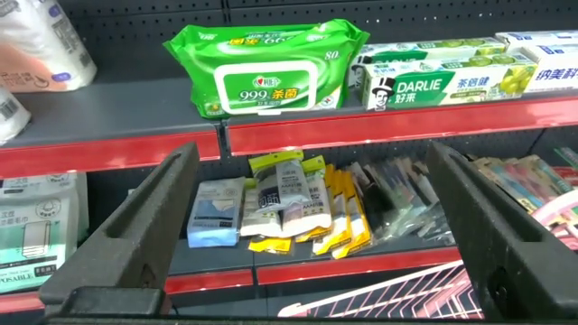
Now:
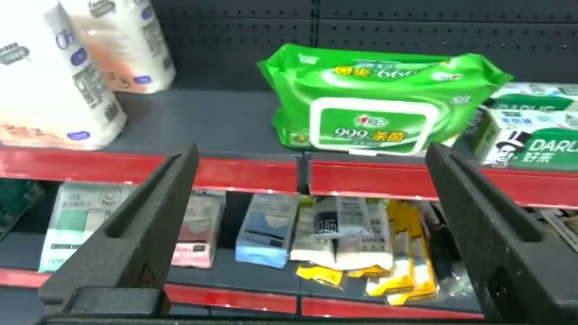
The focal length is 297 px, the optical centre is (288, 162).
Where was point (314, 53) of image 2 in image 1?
[213, 31]
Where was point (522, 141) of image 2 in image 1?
[390, 85]
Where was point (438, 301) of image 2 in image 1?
[373, 246]
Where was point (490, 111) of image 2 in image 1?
[366, 66]
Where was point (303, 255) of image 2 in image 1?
[252, 229]
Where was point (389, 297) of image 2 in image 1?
[333, 252]
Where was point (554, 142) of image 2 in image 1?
[412, 83]
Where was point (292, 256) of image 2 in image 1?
[242, 233]
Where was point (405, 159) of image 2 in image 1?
[306, 113]
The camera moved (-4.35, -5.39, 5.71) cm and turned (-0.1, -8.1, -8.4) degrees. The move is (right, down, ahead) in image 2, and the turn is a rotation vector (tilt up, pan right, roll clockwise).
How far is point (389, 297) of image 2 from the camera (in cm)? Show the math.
In image 1: (333, 252)
Lens distortion: small
With the camera's turn undone = (333, 252) rotated by (0.1, 8.1, 8.4) degrees = (363, 263)
Parallax in y = 263 - 297 = -34 px
Pixels from centre = 263 - 162 = 101 px
Depth = (focal length * move down - pixels from centre * move ahead) / parallax = (297 * (-5.39) - 101 * 5.71) / (-34) = (-1600.83 - 576.71) / (-34) = -2177.54 / (-34) = 64.0 cm
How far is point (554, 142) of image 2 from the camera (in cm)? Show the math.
In image 1: (412, 83)
Lens distortion: small
With the camera's turn undone = (412, 83) rotated by (0.1, 8.1, 8.4) degrees = (476, 100)
Parallax in x = 476 - 554 = -78 px
Pixels from centre = 476 - 288 = 188 px
Depth = (focal length * move right - pixels from centre * move ahead) / parallax = (297 * (-4.35) - 188 * 5.71) / (-78) = (-1291.95 - 1073.48) / (-78) = -2365.43 / (-78) = 30.3 cm
